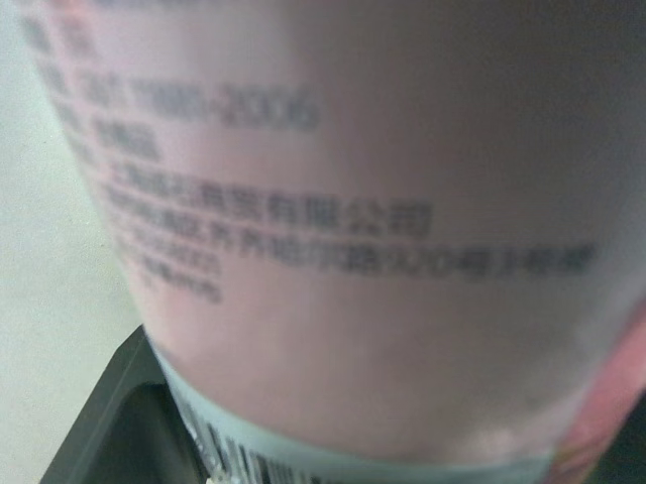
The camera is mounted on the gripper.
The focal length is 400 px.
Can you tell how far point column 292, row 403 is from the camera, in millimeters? approx. 59 mm
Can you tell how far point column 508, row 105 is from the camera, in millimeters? approx. 44 mm
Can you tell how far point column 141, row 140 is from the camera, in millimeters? approx. 54 mm
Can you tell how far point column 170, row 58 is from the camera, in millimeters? approx. 47 mm
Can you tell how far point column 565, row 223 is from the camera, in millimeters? approx. 49 mm
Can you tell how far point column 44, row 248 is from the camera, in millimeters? approx. 102 mm
